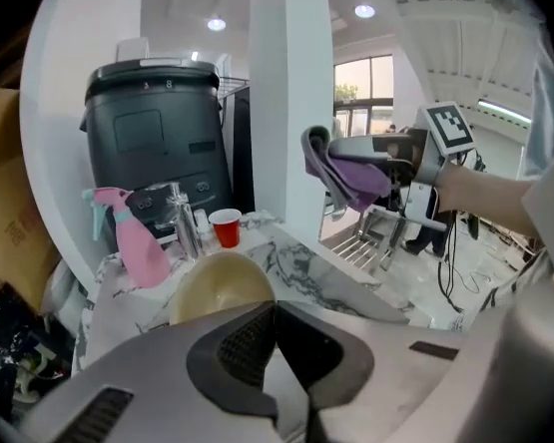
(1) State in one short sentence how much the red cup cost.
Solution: The photo can't tell me what the red cup cost.
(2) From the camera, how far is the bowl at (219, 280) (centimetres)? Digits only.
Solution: 12.4
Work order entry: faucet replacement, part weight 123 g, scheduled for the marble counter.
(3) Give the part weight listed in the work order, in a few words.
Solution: 123 g
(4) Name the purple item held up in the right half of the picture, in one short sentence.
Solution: It is a purple cloth held by a gripper.
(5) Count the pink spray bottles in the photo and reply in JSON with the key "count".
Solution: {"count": 1}
